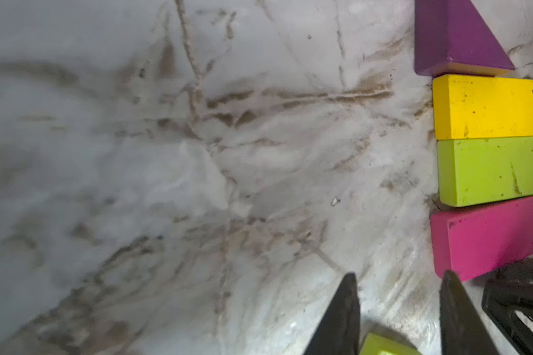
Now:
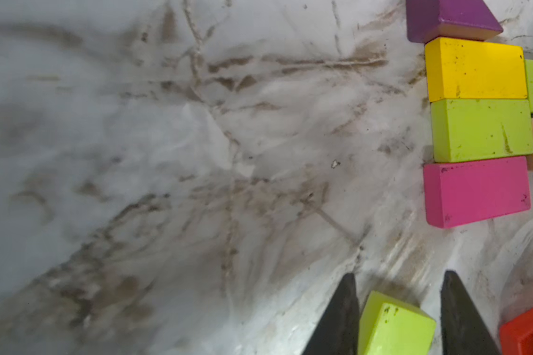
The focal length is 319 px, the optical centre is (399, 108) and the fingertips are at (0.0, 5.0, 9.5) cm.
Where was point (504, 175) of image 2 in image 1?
[513, 217]
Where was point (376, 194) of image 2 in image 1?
[377, 232]
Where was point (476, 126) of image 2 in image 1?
[484, 168]
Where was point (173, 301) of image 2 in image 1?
[163, 346]
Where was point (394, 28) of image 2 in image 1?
[401, 57]
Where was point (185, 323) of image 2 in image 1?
out of view
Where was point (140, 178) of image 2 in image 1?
[133, 220]
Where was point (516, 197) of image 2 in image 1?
[526, 239]
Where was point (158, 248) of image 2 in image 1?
[150, 292]
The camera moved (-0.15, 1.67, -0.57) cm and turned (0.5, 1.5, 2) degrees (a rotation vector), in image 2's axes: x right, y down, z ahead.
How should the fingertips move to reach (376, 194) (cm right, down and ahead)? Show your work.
Match in image 1: (377, 232)
Lens distortion: small
Without the rotation = (377, 232) rotated by (-0.5, -1.5, -2) degrees = (373, 236)
Shift in y = 236 − 194 = 42 px
Pixels from centre = 236 − 108 = 128 px
Depth = (focal length × move down − pixels from centre × move ahead) / shift = (319 × 1.67 − 128 × (-0.57)) / 42 = (532.73 − (-72.96)) / 42 = 605.69 / 42 = 14.4 cm
Right of the camera ≈ -1.0 cm
Down from the camera ≈ 3.6 cm
From the fingertips = (right, down, depth) − fingertips = (-1.0, 3.6, 14.4) − (0.0, 5.0, 9.5) = (-1.0, -1.4, 4.9) cm
If I closed now, would that point be between the fingertips? no
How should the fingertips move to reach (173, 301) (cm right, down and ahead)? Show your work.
Match in image 1: (163, 346)
Lens distortion: small
Without the rotation = (163, 346) rotated by (-0.5, -1.5, -2) degrees = (157, 364)
Shift in y = 364 − 301 = 63 px
Pixels from centre = 364 − 108 = 256 px
Depth = (focal length × move down − pixels from centre × move ahead) / shift = (319 × 1.67 − 256 × (-0.57)) / 63 = (532.73 − (-145.92)) / 63 = 678.65 / 63 = 10.8 cm
Right of the camera ≈ -7.7 cm
Down from the camera ≈ 6.1 cm
From the fingertips = (right, down, depth) − fingertips = (-7.7, 6.1, 10.8) − (0.0, 5.0, 9.5) = (-7.7, 1.1, 1.3) cm
If I closed now, would that point be between the fingertips? no
